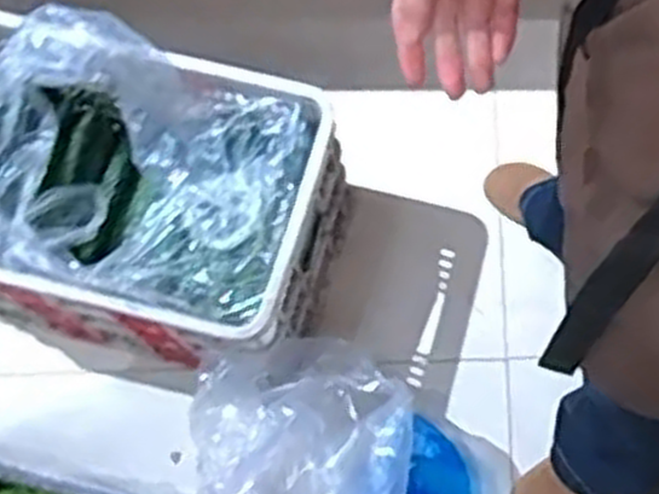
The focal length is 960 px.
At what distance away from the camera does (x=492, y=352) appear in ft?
4.93

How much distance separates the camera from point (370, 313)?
1.53 meters

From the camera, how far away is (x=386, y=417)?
129.7 centimetres

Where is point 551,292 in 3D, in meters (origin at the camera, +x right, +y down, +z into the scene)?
(0.365, 0.075, 1.536)

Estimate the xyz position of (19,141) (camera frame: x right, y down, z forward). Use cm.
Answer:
(-41.4, -14.3, 142.6)

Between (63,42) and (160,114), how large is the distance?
15.0 cm

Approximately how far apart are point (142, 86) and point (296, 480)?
0.58 metres

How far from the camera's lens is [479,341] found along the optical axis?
1.51 meters

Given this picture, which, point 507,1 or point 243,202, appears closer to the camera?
point 507,1

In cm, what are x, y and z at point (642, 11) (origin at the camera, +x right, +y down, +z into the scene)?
(16.9, -12.8, 50.4)

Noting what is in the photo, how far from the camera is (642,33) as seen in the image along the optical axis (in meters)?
0.51

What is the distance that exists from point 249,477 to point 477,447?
363 millimetres

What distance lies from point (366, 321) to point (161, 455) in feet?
1.29

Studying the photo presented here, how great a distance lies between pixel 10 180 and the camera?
55.26 inches

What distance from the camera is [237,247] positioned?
1327mm

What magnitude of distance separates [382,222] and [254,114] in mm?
302

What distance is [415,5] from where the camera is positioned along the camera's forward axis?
0.55m

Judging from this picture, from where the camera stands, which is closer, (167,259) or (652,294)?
(652,294)

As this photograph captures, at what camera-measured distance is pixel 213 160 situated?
137.5cm

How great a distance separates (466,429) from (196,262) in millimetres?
490
